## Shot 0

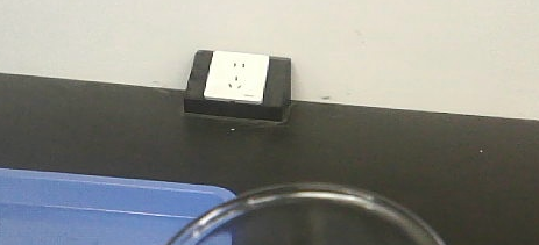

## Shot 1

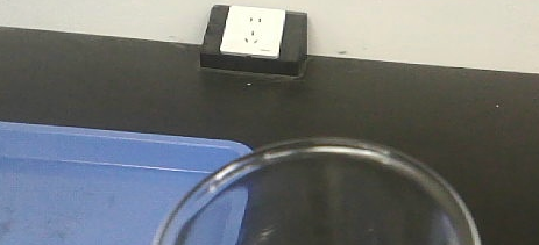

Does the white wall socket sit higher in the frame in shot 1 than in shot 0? Yes.
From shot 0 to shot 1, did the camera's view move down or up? Down.
